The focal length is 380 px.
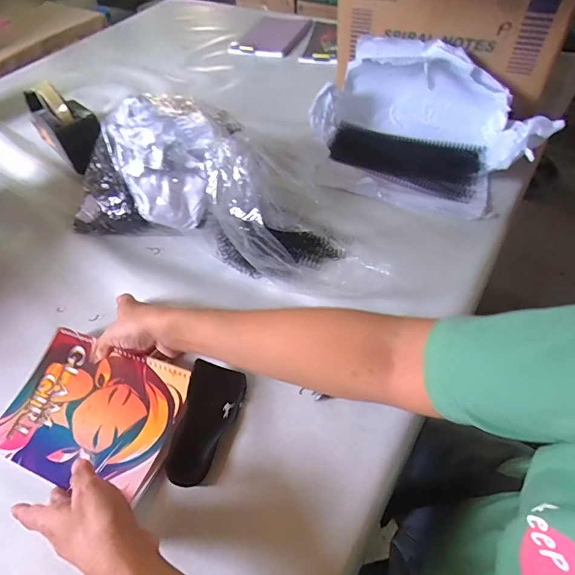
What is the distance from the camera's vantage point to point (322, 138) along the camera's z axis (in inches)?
24.54

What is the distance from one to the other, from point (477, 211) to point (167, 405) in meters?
0.480

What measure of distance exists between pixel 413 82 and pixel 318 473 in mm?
559

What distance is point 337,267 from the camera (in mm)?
514

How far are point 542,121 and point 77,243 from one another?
2.243 ft

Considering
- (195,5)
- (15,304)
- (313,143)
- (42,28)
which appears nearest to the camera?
(15,304)

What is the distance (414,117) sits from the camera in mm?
635

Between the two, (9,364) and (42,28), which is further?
(42,28)

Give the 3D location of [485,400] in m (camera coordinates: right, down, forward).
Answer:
(0.120, 0.069, 0.230)

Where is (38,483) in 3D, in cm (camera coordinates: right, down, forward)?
(-24.9, 19.6, 38.0)

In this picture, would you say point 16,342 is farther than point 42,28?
No

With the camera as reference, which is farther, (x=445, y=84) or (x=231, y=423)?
(x=445, y=84)

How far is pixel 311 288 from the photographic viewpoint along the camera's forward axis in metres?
0.494

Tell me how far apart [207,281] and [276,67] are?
606mm

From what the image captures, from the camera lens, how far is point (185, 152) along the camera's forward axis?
45.7 centimetres

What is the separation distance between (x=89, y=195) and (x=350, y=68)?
0.457 m

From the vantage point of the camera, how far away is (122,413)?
40.6cm

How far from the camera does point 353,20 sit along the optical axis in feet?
1.947

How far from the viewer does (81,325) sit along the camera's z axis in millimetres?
501

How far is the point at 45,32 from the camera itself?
55.94 inches

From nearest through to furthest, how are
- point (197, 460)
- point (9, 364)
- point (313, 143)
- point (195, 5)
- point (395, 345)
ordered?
point (395, 345) < point (197, 460) < point (9, 364) < point (313, 143) < point (195, 5)

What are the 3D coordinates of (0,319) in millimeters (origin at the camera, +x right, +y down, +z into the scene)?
(-390, 44, 519)

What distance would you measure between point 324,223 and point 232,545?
0.402 m
